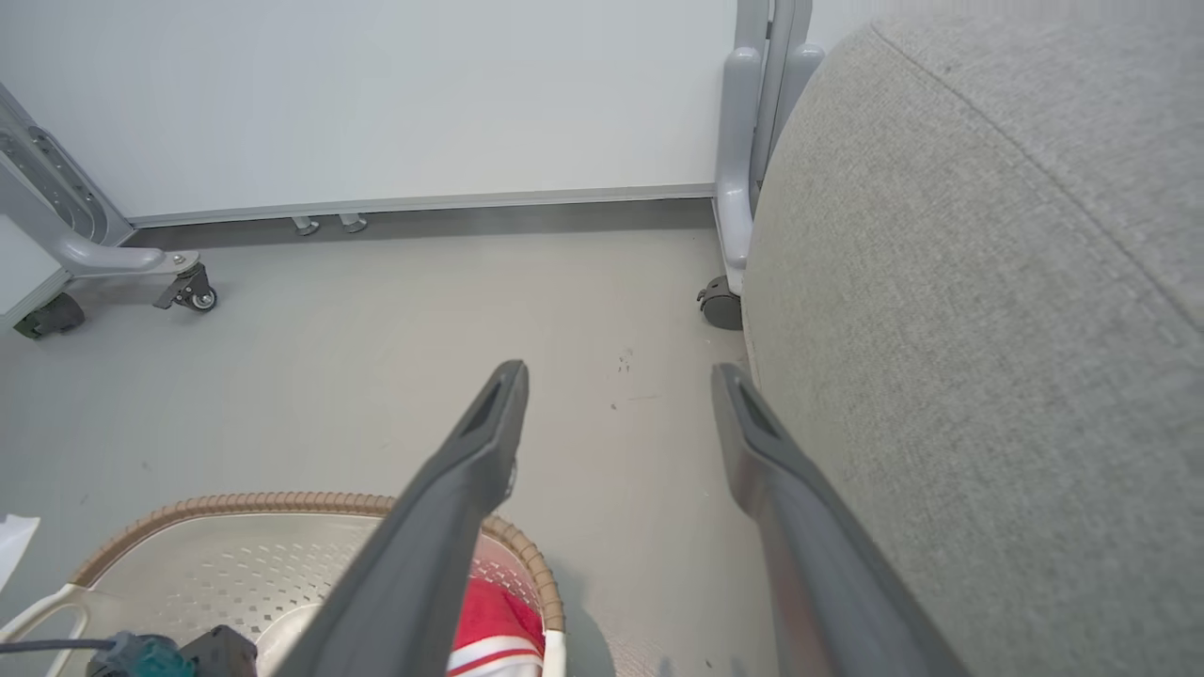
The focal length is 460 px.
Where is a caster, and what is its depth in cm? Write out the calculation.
Position in the image: (724, 305)
Endpoints: (709, 283), (733, 330)
Size in the image = sqrt((733 - 709)^2 + (330 - 283)^2) = 53 px
True size: about 6.1 cm
Depth = focal length * true size / size in the image = 460 * 6.1 / 53 = 52.9 cm
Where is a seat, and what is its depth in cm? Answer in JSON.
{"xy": [989, 282], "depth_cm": 13.0}
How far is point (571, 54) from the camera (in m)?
0.516
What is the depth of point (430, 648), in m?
0.060
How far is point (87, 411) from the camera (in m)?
0.557
